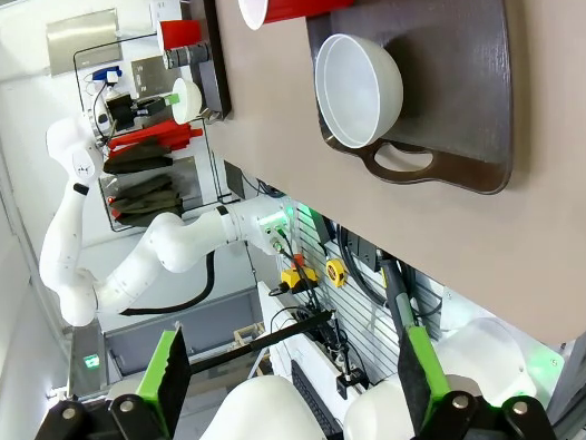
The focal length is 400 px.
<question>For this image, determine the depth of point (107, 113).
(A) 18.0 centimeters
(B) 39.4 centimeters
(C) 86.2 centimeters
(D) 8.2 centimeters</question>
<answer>(C) 86.2 centimeters</answer>
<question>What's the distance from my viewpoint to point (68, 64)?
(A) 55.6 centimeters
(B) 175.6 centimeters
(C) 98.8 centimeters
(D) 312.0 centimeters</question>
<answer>(D) 312.0 centimeters</answer>
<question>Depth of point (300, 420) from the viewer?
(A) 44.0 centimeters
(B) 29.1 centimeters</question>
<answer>(A) 44.0 centimeters</answer>
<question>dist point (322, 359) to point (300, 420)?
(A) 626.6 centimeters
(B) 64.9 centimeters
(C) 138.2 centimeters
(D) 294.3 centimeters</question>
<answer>(B) 64.9 centimeters</answer>
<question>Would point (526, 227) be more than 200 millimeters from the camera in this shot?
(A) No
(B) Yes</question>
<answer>(B) Yes</answer>
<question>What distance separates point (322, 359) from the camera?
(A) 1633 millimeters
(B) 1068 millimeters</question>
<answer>(B) 1068 millimeters</answer>
